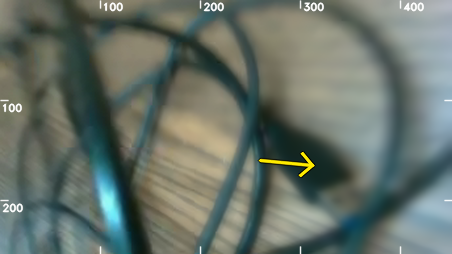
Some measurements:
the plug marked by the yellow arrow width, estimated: 0.02 meters.
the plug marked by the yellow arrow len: 0.05 meters.
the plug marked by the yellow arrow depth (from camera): 0.15 meters.
